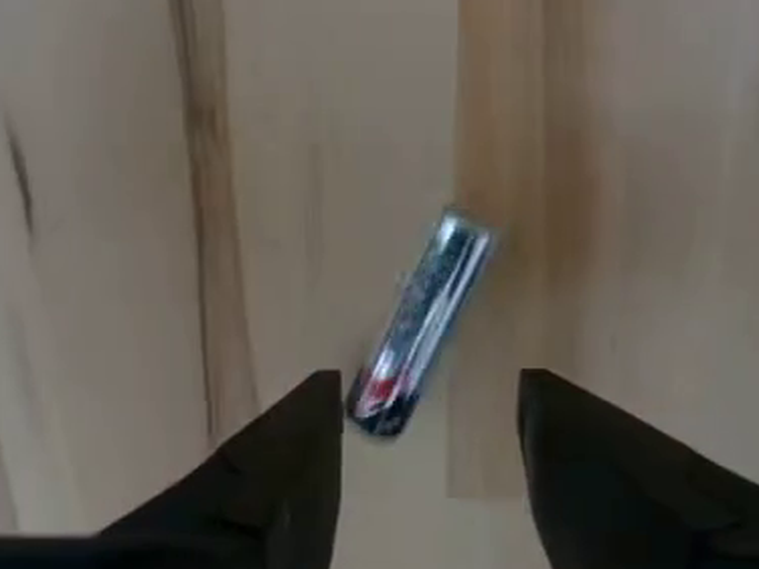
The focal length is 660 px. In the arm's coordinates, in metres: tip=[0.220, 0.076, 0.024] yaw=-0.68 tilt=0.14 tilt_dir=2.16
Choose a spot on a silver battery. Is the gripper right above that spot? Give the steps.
Silver battery: pixel (417, 322)
Where the gripper would land: (431, 342)
Offset right in the picture ≈ -0.003 m
Offset up in the picture ≈ 0.004 m
Picture right, in the arm's axes = (cos(yaw), sin(yaw)) = (cos(-0.68), sin(-0.68)) = (0.778, -0.629)
Picture up, in the arm's axes = (-sin(yaw), cos(yaw)) = (0.629, 0.778)
Move = offset right × picture right + offset up × picture up = -0.003 × (0.778, -0.629) + 0.004 × (0.629, 0.778) = (0.000, 0.005) m
Target = tip + move = (0.220, 0.076) + (0.000, 0.005) = (0.220, 0.081) m
Length of the move = √(0.000² + 0.005²) = 0.005 m
Lined up (within 0.02 m)? 0.005 < 0.02, so yes
